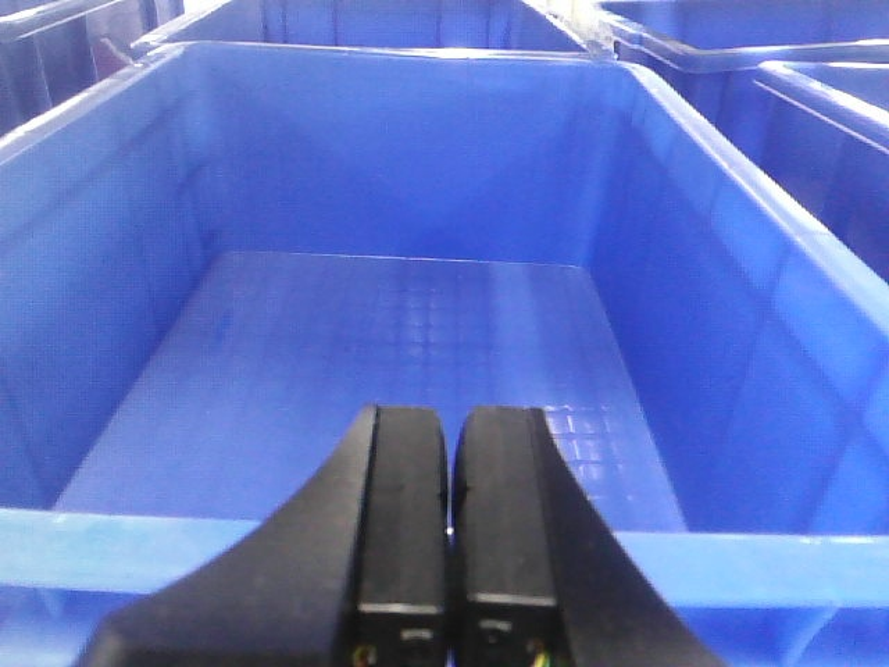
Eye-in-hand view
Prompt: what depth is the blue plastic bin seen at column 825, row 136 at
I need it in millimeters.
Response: Approximately 444 mm.

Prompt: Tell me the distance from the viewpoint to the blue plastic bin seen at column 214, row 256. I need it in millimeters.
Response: Somewhere near 524 mm.

